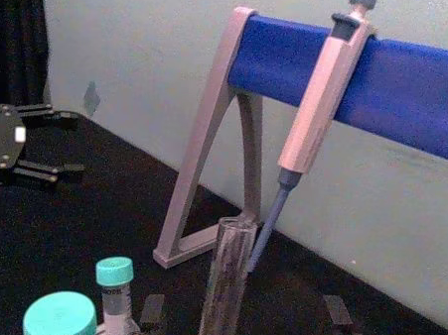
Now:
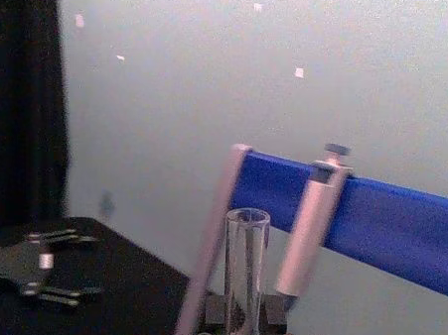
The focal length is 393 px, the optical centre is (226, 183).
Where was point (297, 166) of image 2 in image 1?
[310, 29]
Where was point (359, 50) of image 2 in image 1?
out of view
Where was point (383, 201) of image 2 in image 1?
[411, 65]
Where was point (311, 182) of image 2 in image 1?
[329, 40]
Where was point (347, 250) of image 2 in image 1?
[361, 123]
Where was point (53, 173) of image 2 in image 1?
[31, 64]
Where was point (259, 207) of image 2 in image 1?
[260, 80]
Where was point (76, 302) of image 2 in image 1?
[56, 178]
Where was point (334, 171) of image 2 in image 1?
[357, 26]
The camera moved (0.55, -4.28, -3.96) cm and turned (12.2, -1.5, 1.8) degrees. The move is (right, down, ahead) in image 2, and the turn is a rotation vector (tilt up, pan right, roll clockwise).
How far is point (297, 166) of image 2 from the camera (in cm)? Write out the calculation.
Same point in image 1: (310, 29)
Lens distortion: small
Corrected for the turn = (310, 29) rotated by (-12.2, 1.5, -1.8) degrees = (312, 116)
Disparity in y = 116 - 166 = -50 px
Pixels from centre = 116 - 183 = -67 px
Depth = (focal length * move down - pixels from centre * move ahead) / disparity = (393 * (-4.28) - (-67) * (-3.96)) / (-50) = (-1682.04 - 265.32) / (-50) = -1947.36 / (-50) = 38.9 cm
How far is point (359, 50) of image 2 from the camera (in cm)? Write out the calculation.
Same point in image 1: out of view, so can't triangulate
Estimated depth: about 43.3 cm
